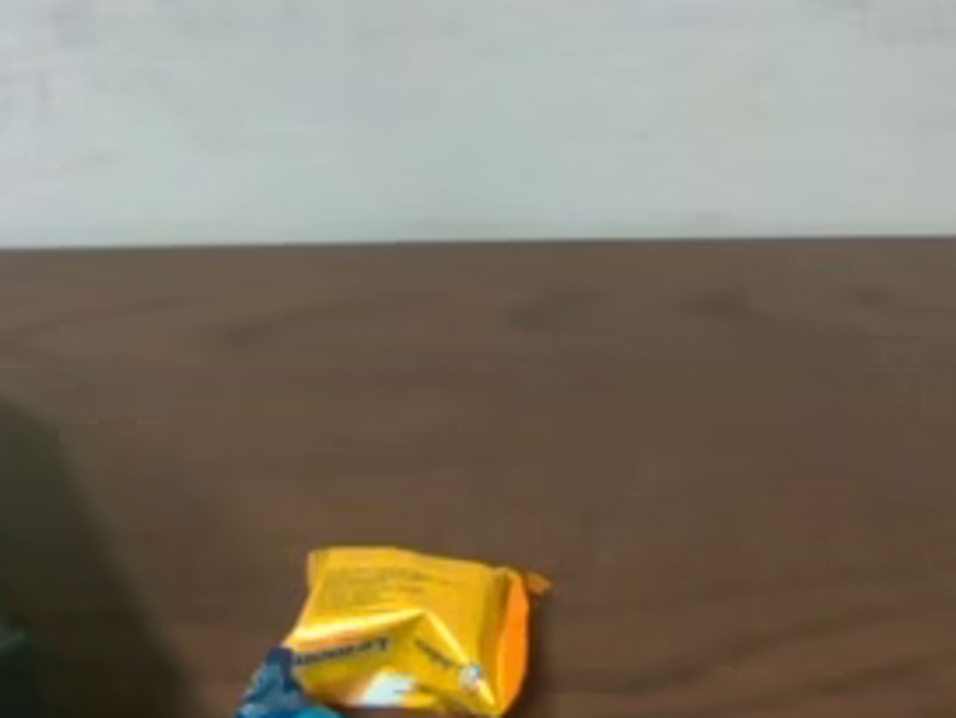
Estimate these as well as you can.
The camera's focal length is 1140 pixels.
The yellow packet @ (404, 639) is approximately 4.3 cm in width.
